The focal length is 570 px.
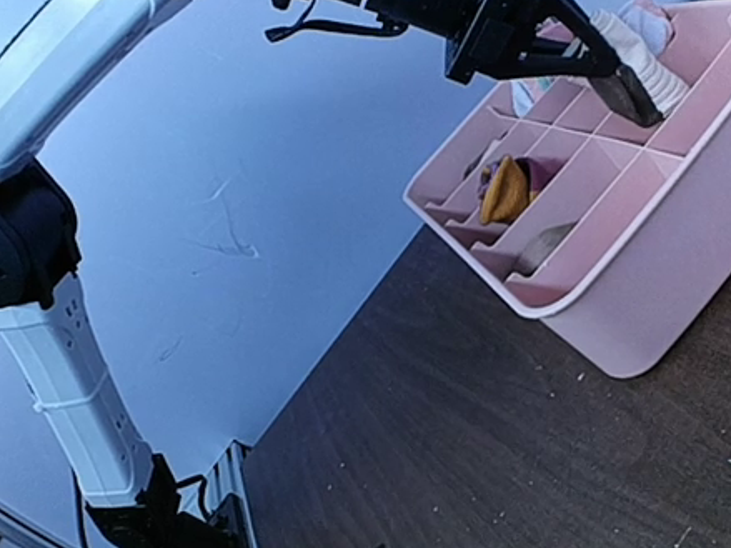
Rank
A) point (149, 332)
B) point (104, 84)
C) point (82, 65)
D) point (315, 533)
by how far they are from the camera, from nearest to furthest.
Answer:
1. point (82, 65)
2. point (315, 533)
3. point (104, 84)
4. point (149, 332)

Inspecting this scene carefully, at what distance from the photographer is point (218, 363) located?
695 millimetres

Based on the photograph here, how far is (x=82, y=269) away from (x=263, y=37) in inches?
13.91

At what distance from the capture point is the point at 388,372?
1.686 feet

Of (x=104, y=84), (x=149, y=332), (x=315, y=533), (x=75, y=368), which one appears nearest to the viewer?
(x=75, y=368)

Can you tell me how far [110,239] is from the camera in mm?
628

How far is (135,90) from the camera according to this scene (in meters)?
0.603

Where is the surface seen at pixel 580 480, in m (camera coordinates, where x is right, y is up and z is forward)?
(0.113, -0.110, 0.271)

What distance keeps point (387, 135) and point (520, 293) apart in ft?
1.512

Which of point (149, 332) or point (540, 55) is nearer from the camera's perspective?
point (540, 55)

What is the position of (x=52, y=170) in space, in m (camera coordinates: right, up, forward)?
(-0.371, 0.120, 0.591)

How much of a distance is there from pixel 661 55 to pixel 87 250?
2.057 ft

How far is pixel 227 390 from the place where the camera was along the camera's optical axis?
0.704m

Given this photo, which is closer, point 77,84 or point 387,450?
point 77,84

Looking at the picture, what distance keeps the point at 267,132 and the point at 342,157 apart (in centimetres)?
9.8

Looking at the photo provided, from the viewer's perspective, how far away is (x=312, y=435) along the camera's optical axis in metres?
0.555

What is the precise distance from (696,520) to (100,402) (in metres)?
0.396

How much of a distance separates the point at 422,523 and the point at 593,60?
0.314 meters

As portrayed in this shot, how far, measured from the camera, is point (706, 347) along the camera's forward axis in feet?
0.837

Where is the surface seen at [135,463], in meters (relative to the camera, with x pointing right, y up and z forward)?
(-0.192, -0.157, 0.426)

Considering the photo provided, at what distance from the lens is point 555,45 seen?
32.2 cm

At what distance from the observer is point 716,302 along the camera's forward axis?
0.266m

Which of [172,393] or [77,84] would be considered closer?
[77,84]
